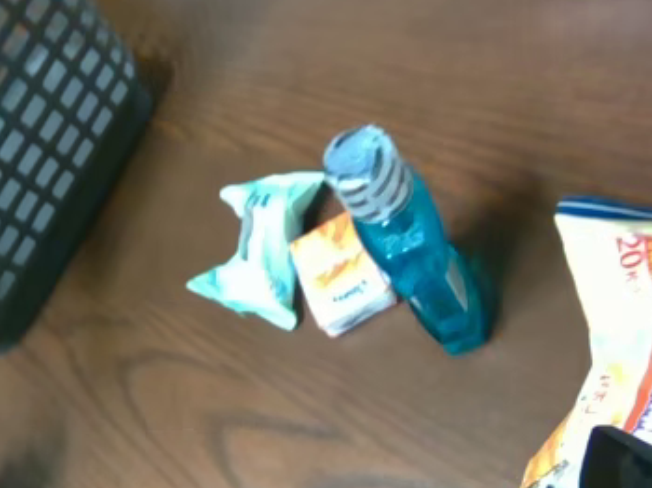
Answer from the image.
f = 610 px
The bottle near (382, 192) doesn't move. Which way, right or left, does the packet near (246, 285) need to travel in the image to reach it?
right
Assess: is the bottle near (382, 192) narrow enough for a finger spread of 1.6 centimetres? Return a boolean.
false
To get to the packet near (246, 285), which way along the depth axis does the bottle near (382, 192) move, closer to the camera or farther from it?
farther
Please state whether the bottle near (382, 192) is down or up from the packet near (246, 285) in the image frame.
up
